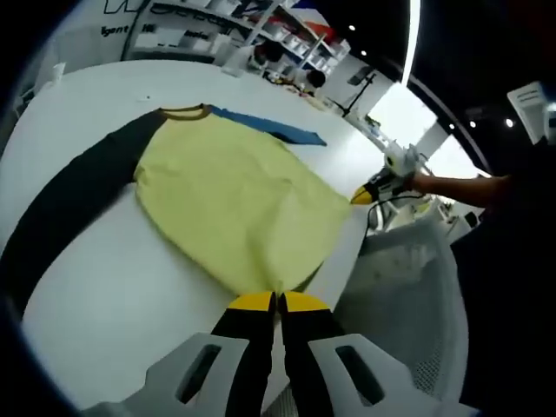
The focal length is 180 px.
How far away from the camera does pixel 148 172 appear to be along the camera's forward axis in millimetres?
195

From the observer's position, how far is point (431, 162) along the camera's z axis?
413.6 centimetres

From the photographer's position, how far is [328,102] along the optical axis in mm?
1738

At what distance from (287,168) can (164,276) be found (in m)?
0.306

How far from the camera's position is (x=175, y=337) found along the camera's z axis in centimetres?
11.2

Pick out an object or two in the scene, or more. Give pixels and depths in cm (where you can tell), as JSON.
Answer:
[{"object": "yellow shirt", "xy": [235, 195], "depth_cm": 25.8}, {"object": "white table", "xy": [105, 303]}, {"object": "blue sleeve", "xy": [270, 127], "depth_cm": 49.1}, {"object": "black sleeve", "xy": [70, 208]}, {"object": "brown collar", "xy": [188, 110], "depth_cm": 34.3}]

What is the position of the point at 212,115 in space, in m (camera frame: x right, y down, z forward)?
(-0.165, -0.221, 0.378)

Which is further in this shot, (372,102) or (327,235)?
(372,102)

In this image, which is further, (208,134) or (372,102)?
(372,102)

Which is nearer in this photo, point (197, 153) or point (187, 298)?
point (187, 298)

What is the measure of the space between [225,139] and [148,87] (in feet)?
1.133

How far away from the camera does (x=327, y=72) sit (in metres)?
3.767

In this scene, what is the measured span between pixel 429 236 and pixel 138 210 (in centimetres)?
45.5

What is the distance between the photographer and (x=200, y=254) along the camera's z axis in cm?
17.7

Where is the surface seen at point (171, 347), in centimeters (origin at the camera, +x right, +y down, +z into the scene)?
(-9.6, 12.1, 10.3)

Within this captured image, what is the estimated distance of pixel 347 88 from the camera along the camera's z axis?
158.61 inches

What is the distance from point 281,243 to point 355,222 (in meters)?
0.218

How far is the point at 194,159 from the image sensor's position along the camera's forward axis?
0.257 m
